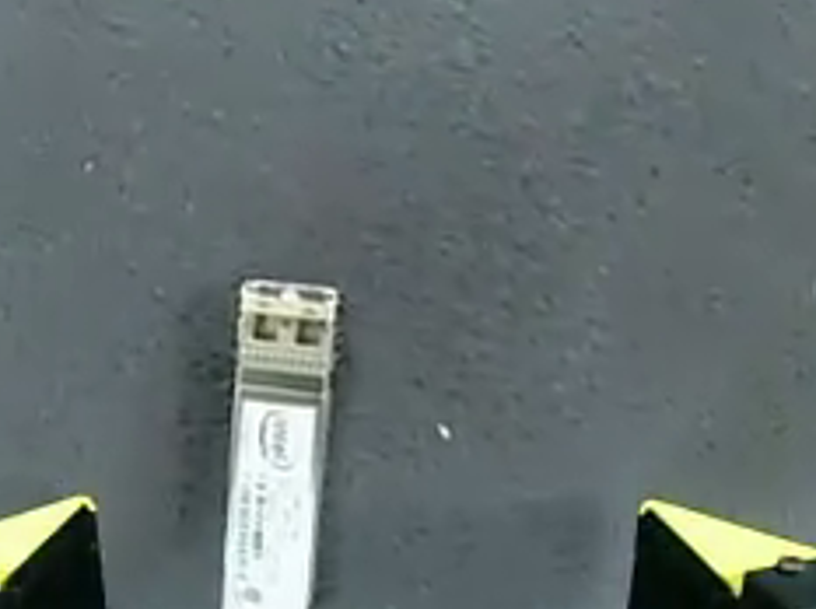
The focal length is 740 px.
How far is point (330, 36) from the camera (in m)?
0.11
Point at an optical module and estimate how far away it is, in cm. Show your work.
Pixel: (278, 502)
Edges: (228, 454), (322, 463)
Size in pixels = sqrt((322 - 228)**2 + (463 - 454)**2) = 94 px
True size ~ 1.4 cm
Depth = focal length * true size / size in pixels = 740 * 1.4 / 94 = 11.0 cm
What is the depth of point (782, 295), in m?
0.11
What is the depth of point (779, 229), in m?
0.11
